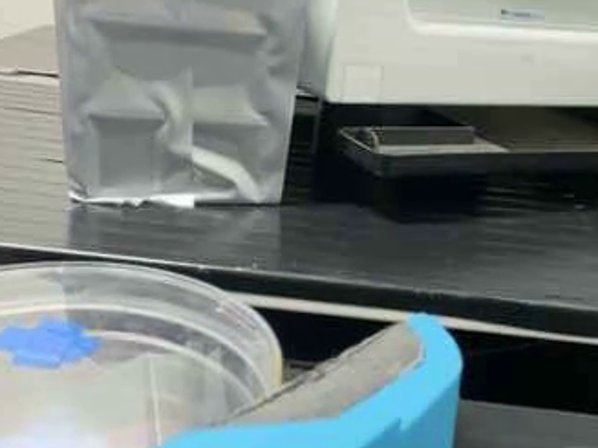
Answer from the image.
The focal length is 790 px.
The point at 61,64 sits 30 cm from the camera.
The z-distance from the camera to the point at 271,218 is 32 cm.
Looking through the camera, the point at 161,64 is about 31 cm away.
